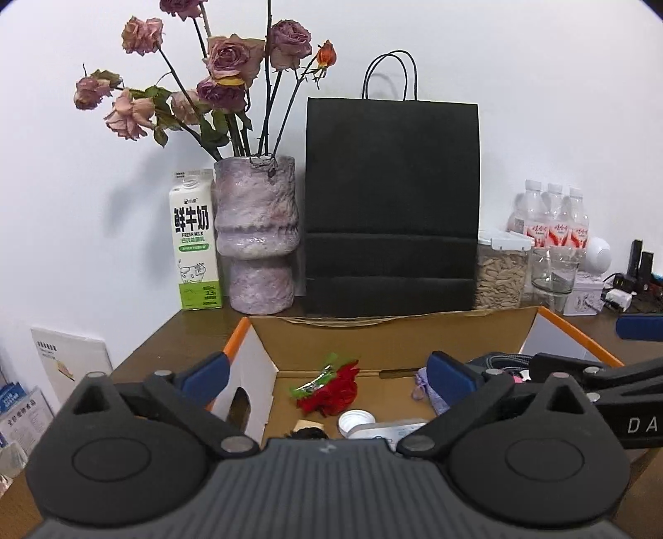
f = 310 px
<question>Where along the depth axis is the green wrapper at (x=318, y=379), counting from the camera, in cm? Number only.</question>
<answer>25.3</answer>
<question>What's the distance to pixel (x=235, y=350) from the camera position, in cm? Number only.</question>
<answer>24.3</answer>
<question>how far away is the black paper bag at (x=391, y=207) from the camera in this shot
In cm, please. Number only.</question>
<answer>42.4</answer>
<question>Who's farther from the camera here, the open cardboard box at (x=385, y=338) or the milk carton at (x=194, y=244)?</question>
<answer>milk carton</answer>
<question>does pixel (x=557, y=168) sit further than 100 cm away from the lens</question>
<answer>No.</answer>
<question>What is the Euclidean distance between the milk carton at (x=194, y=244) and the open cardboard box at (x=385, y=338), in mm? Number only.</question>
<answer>339</answer>
